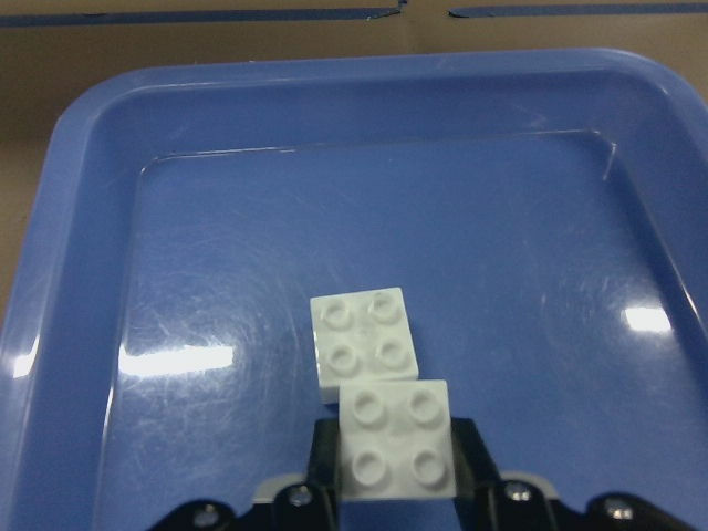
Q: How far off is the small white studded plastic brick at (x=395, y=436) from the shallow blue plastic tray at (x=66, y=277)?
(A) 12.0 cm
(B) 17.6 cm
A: (A) 12.0 cm
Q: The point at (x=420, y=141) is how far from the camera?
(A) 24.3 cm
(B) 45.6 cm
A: (A) 24.3 cm
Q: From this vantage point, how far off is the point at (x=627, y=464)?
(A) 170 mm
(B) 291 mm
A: (A) 170 mm
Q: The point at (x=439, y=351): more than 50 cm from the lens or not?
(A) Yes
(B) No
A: (B) No
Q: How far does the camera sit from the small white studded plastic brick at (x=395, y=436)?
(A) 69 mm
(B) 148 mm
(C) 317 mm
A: (B) 148 mm
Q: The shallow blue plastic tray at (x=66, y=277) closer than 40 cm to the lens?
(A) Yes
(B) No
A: (A) Yes
